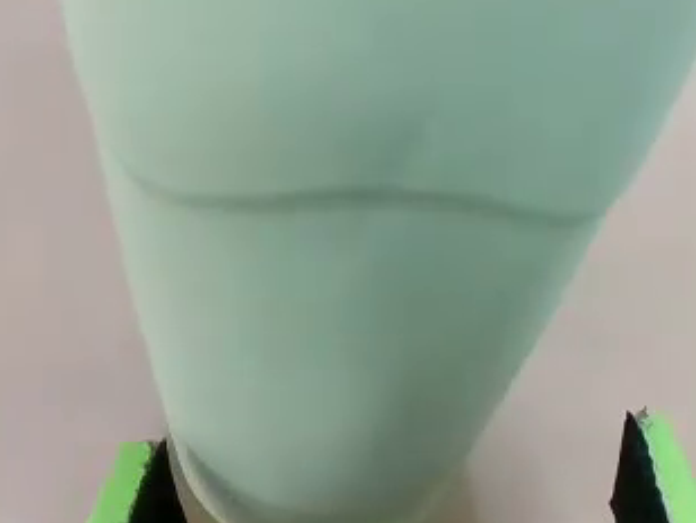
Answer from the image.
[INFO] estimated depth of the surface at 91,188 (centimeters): 22.9
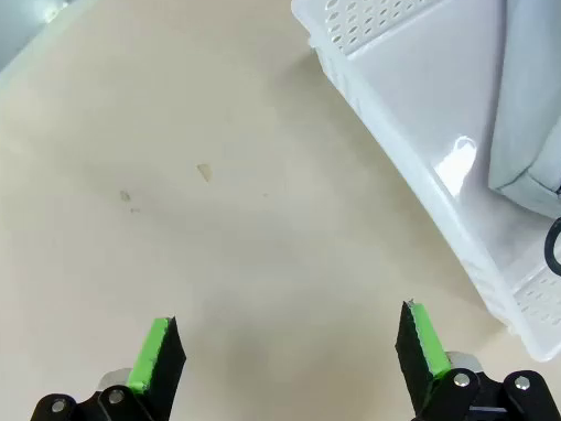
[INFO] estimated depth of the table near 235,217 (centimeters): 25.5
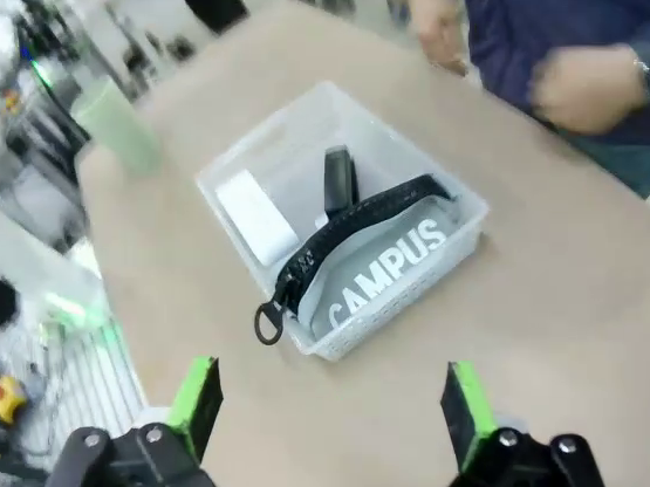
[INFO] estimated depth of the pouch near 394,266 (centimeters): 41.0
